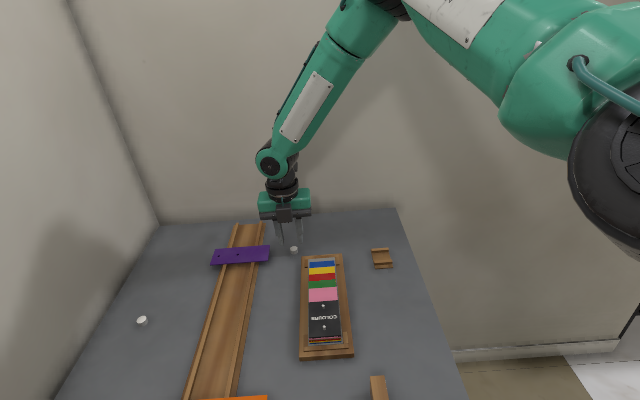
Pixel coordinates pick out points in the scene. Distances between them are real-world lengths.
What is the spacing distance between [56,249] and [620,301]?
5.499 ft

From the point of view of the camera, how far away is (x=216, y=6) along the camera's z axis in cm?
68.6

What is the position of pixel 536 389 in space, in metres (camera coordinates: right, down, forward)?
(0.807, 0.707, 1.270)

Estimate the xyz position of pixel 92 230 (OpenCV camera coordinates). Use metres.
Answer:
(-0.465, 0.062, 0.696)

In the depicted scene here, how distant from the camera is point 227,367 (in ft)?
1.891

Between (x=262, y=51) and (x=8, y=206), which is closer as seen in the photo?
(x=8, y=206)

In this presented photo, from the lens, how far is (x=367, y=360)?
57.2cm

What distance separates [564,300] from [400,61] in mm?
1053

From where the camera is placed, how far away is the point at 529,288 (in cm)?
116.3

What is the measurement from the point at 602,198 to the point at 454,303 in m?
1.116

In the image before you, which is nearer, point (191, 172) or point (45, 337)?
point (45, 337)

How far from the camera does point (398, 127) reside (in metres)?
0.836

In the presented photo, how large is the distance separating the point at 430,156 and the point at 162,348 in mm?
737

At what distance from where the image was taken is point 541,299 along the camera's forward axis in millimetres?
1196

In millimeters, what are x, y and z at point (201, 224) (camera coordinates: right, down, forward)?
(-328, 68, 942)

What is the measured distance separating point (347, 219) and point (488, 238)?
46.3cm

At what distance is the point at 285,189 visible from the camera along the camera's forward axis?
683mm

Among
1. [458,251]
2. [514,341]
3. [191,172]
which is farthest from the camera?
[514,341]

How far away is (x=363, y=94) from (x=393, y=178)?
0.801ft

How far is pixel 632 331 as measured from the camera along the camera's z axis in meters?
1.434

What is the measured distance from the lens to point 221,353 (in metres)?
0.599

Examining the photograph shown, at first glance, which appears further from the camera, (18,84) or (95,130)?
(95,130)

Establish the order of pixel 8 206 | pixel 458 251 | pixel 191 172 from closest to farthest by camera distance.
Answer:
pixel 8 206 → pixel 191 172 → pixel 458 251
